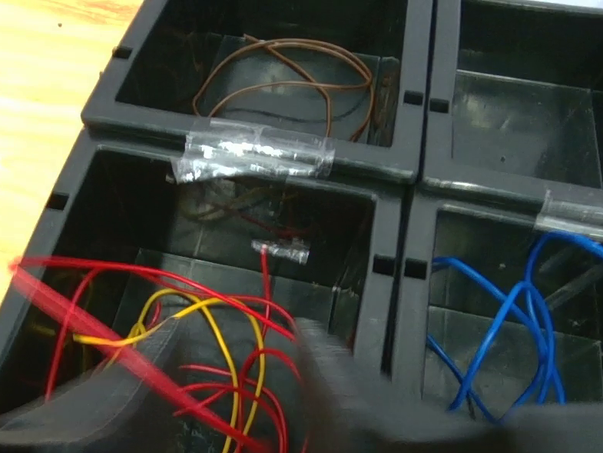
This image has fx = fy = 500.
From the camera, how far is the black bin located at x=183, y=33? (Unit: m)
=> 0.241 m
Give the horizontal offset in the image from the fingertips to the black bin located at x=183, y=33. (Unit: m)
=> Left: 0.028 m
